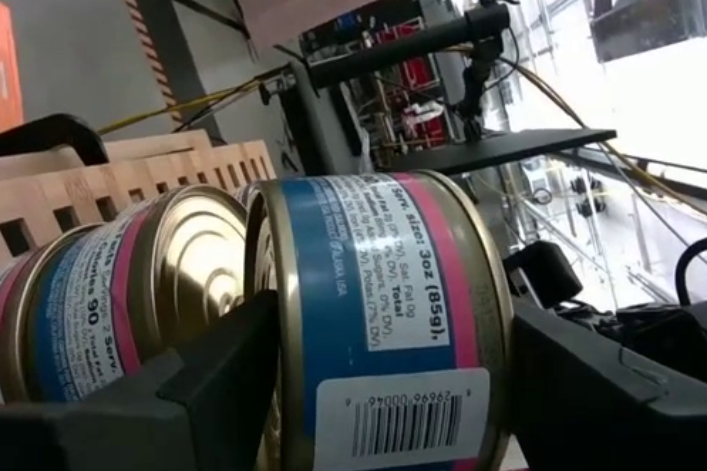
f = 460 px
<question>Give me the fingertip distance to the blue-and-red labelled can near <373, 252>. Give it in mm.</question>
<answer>around 26 millimeters</answer>
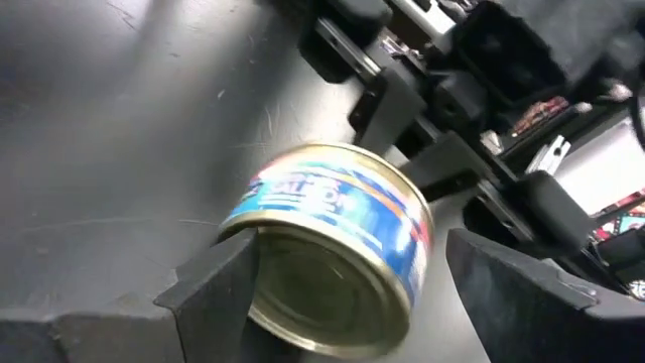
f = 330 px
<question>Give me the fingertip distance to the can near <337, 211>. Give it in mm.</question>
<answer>around 14 millimeters</answer>
